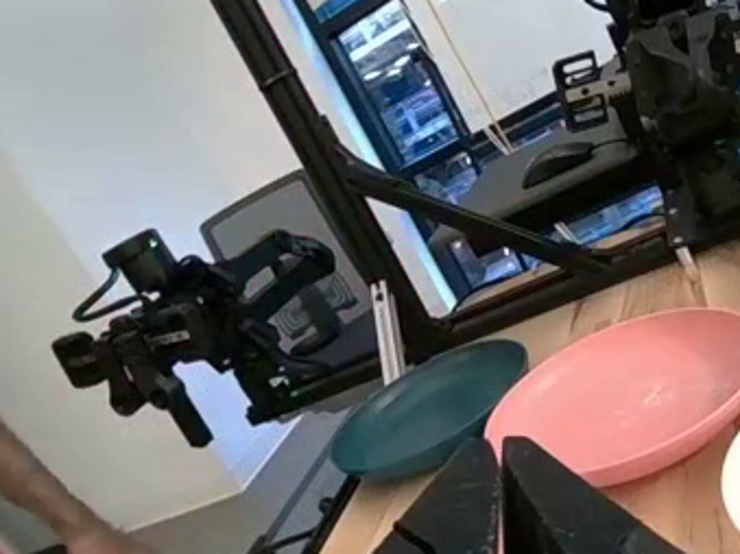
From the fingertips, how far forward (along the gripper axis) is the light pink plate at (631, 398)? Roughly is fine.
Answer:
about 0.38 m
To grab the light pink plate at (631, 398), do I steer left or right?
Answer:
right
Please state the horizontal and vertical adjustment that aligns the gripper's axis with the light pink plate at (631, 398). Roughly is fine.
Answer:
0.14 m right, 0.16 m down
